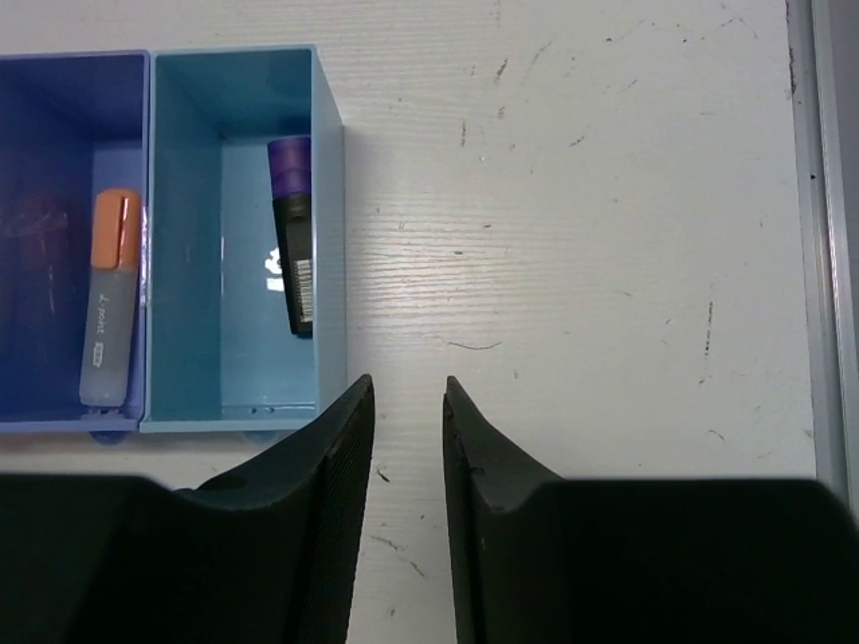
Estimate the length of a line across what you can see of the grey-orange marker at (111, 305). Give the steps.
Physical size ≈ 11.8 cm
Endpoints: (103, 407), (121, 188)
Size in pixels = √((121 − 103)² + (407 − 188)²) = 220 px
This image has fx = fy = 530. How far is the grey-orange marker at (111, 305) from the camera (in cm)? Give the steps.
Distance = focal length × physical size / size in pixels = 530 × 11.8 / 220 = 28.4 cm
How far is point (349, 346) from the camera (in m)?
0.287
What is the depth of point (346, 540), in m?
0.105
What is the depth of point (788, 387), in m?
0.280
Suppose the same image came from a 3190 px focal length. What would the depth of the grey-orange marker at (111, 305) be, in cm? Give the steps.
Distance = focal length × physical size / size in pixels = 3190 × 11.8 / 220 = 171.1 cm
